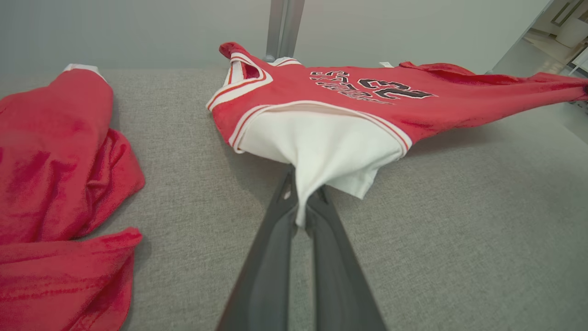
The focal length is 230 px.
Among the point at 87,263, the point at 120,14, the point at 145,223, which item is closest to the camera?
the point at 87,263

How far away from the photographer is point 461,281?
171 mm

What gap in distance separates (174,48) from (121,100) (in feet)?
1.218

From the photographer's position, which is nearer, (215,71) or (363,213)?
(363,213)

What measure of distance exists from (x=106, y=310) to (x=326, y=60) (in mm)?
702

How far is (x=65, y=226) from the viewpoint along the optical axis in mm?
120

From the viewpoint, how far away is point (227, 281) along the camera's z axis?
14.0 cm

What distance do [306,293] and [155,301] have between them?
0.090 meters

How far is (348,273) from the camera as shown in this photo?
0.060 m

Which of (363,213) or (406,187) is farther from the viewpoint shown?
(406,187)

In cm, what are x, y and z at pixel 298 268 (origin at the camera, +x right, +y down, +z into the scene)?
(0.4, 7.5, 15.2)

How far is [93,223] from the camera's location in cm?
13.5

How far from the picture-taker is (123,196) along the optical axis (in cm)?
15.0

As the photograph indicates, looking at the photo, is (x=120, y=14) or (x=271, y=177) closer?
(x=271, y=177)

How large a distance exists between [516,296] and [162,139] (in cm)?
32.9

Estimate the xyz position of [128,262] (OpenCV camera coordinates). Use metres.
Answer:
(-0.099, 0.063, 0.131)

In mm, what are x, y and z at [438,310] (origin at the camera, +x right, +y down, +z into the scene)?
(104, 109, 155)

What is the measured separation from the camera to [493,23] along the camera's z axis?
75.7cm

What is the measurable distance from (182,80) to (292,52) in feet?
1.377

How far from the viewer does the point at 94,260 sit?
10.9 cm

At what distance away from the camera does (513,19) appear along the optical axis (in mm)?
765

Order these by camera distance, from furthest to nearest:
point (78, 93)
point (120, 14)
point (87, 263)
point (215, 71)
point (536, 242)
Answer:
point (120, 14) → point (215, 71) → point (536, 242) → point (78, 93) → point (87, 263)

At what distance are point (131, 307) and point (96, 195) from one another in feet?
0.235
